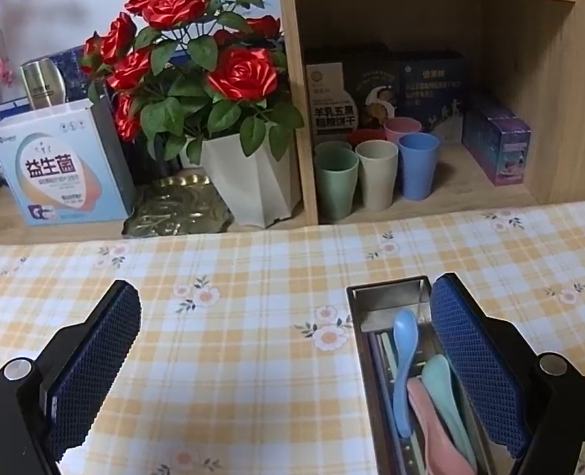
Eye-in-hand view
### Given the blue spoon at [404, 352] and the green spoon at [444, 395], return the one farther from the camera.
A. the blue spoon
B. the green spoon
A

### Given the yellow checked tablecloth at [256, 398] and the probiotic box at [60, 171], return the one farther from the camera.
A. the probiotic box
B. the yellow checked tablecloth
A

### Given the pink spoon at [438, 444] and the steel utensil tray at [369, 303], return the one farther from the camera.
A. the steel utensil tray
B. the pink spoon
A

### Given the brass dish at [177, 206] and point [200, 118], return the one farther from the camera.
A. point [200, 118]
B. the brass dish at [177, 206]
B

### Given point [432, 168] and point [256, 371], return the one farther from the camera.
A. point [432, 168]
B. point [256, 371]
A

### Given point [146, 224] and point [306, 145], return the one farther from the camera.
A. point [306, 145]
B. point [146, 224]
B

### Let me know the depth of point [336, 266].
A. 164 millimeters
B. 301 millimeters
C. 550 millimeters
C

### Point [316, 80] — depth?
A. 321 millimeters
B. 687 millimeters
C. 3152 millimeters
D. 1471 millimeters
B

